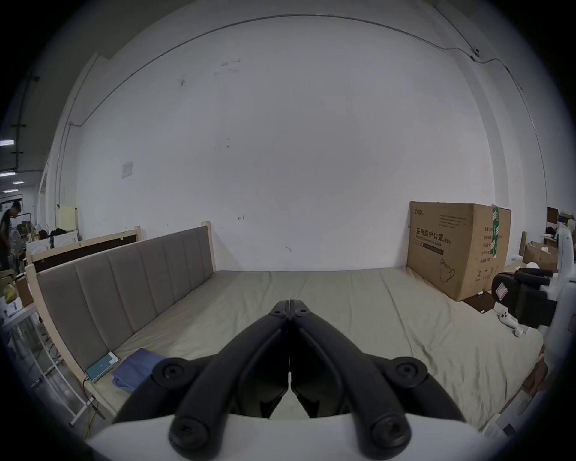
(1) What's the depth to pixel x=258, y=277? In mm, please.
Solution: Maybe 1089 millimeters.
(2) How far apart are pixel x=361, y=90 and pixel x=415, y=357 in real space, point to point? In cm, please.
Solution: The distance is about 159.8 centimeters.
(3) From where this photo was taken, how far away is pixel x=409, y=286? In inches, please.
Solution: The camera is 31.3 inches from pixel x=409, y=286.
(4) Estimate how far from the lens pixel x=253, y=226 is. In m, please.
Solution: Depth: 1.179 meters.
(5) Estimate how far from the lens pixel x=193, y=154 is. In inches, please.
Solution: It's roughly 44.7 inches from the lens.
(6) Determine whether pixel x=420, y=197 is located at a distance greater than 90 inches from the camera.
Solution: No.
